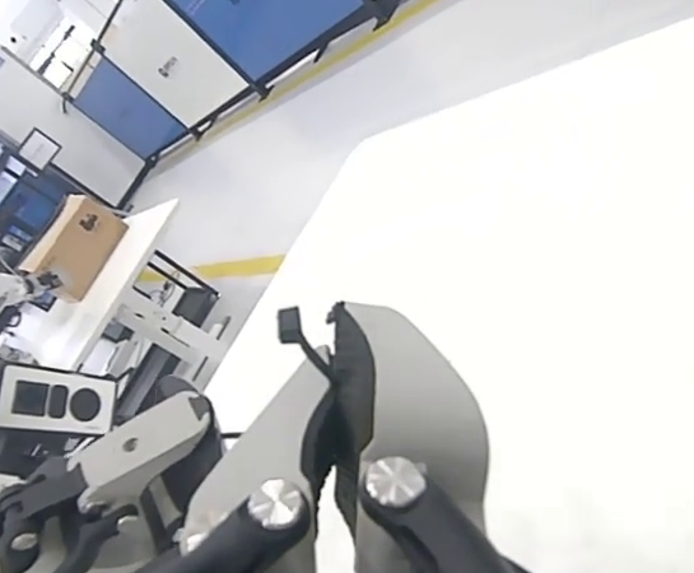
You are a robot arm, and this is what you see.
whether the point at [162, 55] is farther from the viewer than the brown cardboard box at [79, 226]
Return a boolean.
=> true
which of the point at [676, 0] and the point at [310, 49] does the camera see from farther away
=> the point at [310, 49]
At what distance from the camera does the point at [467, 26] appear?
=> 8.0 ft
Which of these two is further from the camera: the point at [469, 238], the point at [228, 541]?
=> the point at [469, 238]
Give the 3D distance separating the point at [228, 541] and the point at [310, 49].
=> 12.8 ft
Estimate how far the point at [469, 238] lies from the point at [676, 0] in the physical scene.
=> 5.1 ft
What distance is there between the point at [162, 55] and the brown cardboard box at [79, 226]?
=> 9.0 ft
